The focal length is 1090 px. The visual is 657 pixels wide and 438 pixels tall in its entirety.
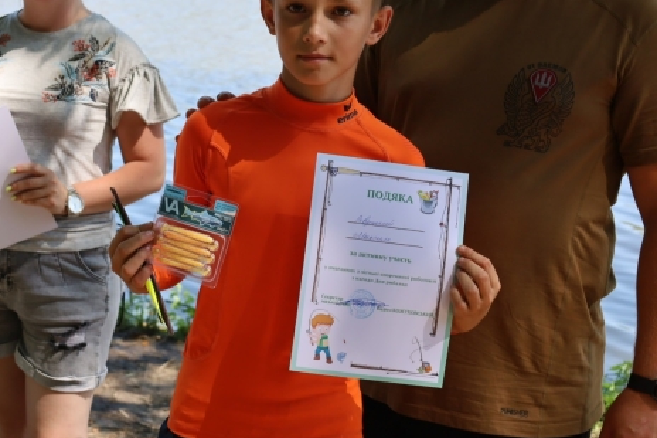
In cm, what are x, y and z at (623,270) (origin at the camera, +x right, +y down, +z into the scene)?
(209, 36, 799)

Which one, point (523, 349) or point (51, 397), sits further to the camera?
point (51, 397)

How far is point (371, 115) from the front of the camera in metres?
2.22

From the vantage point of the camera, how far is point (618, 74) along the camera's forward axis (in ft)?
7.40

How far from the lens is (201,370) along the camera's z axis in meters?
2.10

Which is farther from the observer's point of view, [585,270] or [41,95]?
[41,95]

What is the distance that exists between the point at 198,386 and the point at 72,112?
3.57 feet

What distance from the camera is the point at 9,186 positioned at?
275 cm

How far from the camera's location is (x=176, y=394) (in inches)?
84.6

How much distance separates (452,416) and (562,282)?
0.37 meters

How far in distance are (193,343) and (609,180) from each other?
0.94 meters

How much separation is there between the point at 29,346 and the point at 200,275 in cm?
114

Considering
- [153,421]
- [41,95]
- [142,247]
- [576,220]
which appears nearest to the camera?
[142,247]

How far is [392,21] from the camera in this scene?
8.12 feet

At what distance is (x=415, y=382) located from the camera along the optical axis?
6.86ft

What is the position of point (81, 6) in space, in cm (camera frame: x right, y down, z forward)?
(-69, -59, 299)

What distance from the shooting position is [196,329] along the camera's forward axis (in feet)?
6.97

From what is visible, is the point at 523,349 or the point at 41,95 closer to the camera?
the point at 523,349

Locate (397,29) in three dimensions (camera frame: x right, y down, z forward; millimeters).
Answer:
(154, -426, 2457)

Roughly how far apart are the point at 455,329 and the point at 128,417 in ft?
9.73

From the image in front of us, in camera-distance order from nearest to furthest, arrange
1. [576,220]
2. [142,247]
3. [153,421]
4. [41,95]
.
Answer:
[142,247] → [576,220] → [41,95] → [153,421]

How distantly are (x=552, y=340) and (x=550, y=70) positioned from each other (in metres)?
0.57

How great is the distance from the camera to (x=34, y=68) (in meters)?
2.88
